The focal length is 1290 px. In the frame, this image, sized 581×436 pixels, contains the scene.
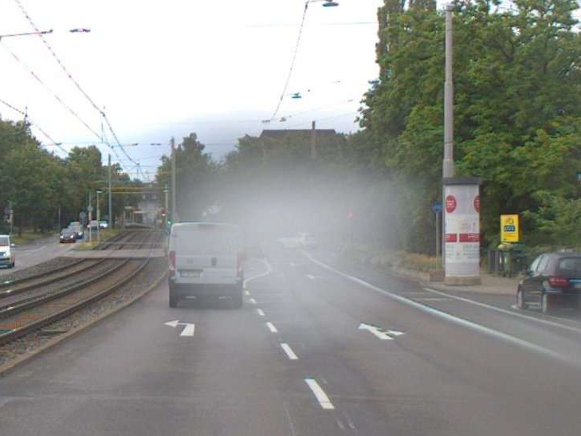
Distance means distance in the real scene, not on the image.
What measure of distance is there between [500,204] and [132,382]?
5669 centimetres

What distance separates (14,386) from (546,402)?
589 centimetres

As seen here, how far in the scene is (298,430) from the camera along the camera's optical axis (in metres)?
11.5

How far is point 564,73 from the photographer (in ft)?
255

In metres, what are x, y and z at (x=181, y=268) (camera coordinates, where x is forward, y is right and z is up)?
(33.76, -2.87, -1.25)

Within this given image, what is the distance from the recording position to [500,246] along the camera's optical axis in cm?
6083

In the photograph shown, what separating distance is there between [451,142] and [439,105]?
36.0 feet

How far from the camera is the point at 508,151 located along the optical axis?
6677 cm

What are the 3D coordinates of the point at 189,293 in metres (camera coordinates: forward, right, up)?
(33.72, -2.66, -1.89)

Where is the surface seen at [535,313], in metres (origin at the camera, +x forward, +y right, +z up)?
(33.52, 6.27, -2.36)

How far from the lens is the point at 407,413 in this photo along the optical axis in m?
12.9

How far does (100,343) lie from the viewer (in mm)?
21321

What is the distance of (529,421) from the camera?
12.5 m

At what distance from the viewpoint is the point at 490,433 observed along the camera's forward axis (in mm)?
11579

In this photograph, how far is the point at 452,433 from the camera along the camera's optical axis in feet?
38.3

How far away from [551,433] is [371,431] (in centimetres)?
172
